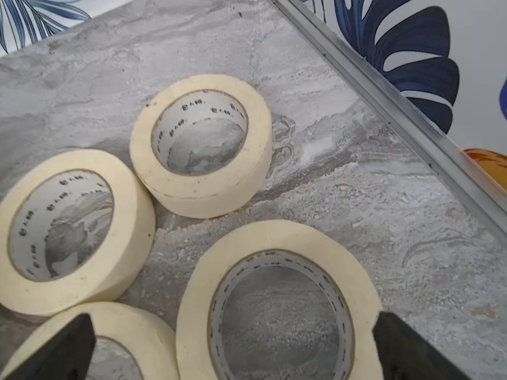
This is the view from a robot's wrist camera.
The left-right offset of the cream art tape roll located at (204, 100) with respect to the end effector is three centimetres left.
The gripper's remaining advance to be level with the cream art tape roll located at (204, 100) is twenty centimetres.
